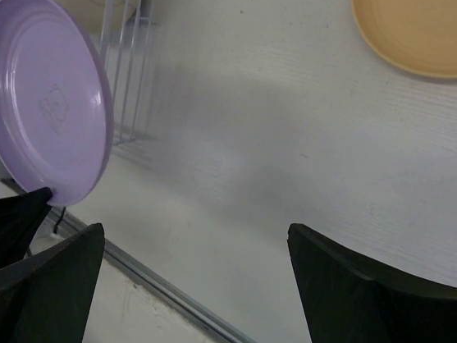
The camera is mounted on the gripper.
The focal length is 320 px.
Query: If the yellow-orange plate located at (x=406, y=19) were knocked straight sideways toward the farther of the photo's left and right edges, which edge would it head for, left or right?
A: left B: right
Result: A
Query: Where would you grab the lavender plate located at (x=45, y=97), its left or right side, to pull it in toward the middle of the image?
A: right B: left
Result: A
